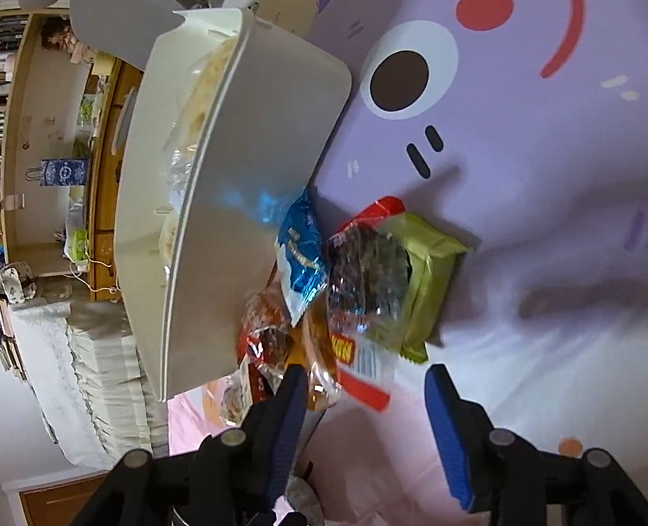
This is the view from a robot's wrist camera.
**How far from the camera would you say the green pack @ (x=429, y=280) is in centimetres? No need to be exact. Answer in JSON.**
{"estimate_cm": 14}

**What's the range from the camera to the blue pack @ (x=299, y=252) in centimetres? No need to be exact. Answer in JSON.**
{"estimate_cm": 18}

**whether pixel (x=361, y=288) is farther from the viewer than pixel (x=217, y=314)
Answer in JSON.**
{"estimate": false}

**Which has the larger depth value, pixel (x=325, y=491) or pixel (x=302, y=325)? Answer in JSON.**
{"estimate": "pixel (x=325, y=491)"}

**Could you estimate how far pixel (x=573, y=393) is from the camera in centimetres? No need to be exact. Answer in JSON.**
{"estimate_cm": 11}

